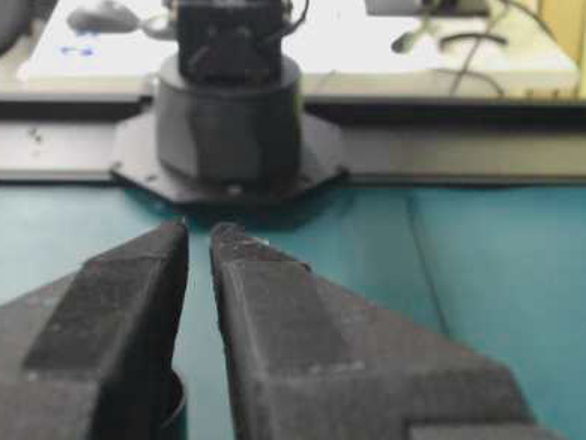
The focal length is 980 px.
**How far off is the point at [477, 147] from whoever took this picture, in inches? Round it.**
Depth: 33in.

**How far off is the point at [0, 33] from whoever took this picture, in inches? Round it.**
Depth: 64in.

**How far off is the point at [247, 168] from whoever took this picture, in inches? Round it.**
Depth: 28in.

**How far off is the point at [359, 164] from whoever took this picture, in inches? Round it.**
Depth: 32in.

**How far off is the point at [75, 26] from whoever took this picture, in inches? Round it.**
Depth: 45in.

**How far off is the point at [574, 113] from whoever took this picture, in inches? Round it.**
Depth: 35in.

